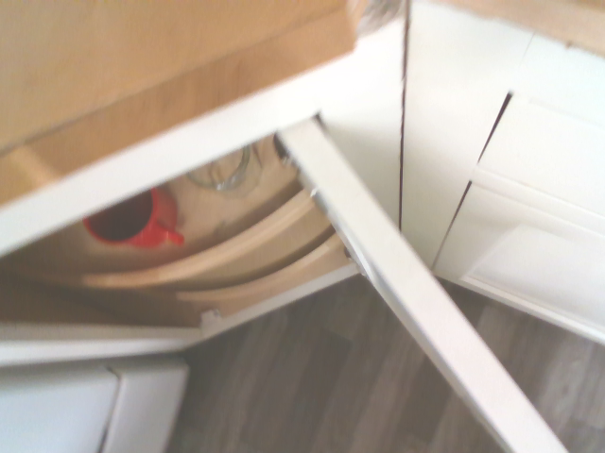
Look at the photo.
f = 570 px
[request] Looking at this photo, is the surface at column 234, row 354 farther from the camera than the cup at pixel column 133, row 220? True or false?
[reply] True.
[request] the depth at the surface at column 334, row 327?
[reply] ~114.3 centimeters.
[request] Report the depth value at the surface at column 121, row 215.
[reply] ~68.8 centimeters.
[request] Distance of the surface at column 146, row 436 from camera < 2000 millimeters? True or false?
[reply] True.
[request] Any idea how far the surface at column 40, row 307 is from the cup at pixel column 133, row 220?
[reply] ~14.5 centimeters.
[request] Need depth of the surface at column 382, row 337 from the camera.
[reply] ~112.8 centimeters.
